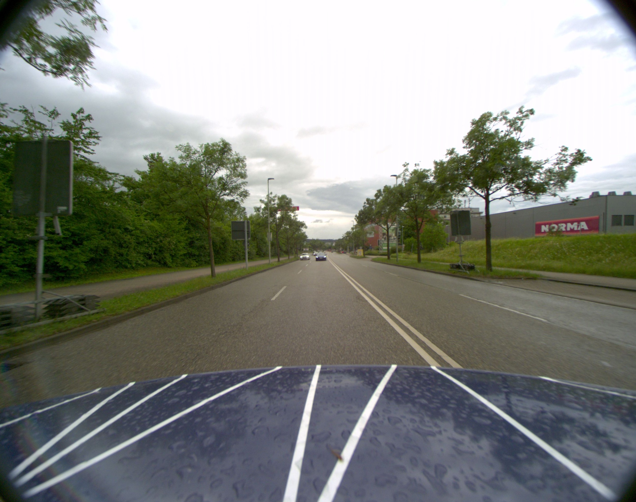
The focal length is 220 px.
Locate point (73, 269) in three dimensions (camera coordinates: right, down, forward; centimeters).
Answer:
(-1263, 83, 1149)

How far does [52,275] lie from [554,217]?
3149 inches

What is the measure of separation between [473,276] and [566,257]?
28.5 feet

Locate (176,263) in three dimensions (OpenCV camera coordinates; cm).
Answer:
(-1381, 99, 2155)

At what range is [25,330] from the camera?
169 inches

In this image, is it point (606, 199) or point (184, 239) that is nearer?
point (184, 239)

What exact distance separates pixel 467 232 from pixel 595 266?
6.68m

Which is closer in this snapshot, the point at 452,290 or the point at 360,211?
the point at 452,290

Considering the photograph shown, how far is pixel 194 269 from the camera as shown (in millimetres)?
20309

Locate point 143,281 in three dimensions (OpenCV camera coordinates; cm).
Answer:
(-1008, 159, 1282)

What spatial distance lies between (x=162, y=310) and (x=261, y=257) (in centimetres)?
4184

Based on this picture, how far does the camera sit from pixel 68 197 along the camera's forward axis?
4.77 m

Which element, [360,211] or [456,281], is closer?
[456,281]

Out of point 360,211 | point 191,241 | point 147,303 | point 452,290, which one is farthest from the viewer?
point 360,211

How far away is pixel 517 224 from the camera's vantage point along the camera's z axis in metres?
61.4

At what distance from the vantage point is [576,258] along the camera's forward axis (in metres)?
14.3

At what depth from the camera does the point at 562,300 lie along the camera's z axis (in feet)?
24.8

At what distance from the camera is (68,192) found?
187 inches

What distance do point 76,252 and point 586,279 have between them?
25.9 metres

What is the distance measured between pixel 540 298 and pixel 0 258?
2096cm

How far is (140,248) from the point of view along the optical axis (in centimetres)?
1757

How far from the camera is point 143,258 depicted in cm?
1772

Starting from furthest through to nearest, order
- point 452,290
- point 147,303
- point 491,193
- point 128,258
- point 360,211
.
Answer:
point 360,211 > point 128,258 > point 491,193 > point 452,290 > point 147,303
